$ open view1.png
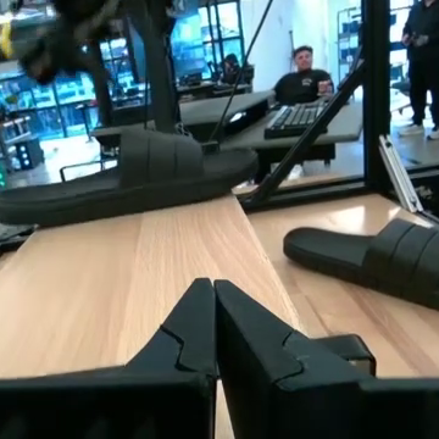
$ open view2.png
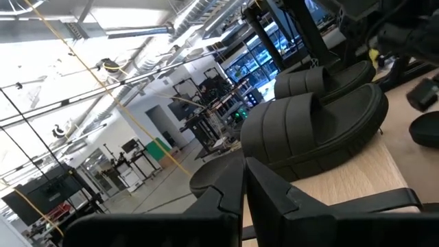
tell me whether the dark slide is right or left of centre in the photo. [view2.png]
right
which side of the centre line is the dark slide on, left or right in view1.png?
right
